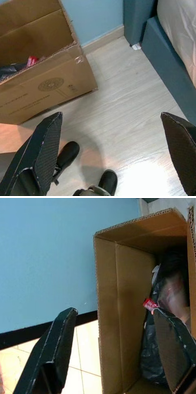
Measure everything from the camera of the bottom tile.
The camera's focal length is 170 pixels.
Prompt: Would you say the black bag at [153, 361] sits under 60cm away from the camera?
Options: Yes | No
Response: Yes

Prompt: Is the spot at [147, 204] farther from the camera than the spot at [169, 328], or is it the other way around?
Options: the spot at [169, 328] | the spot at [147, 204]
Response: the spot at [147, 204]

Prompt: Checking: how far is the spot at [145, 339] from the black bag at [153, 361]?
Options: 9.2cm | 6.5cm
Response: 6.5cm

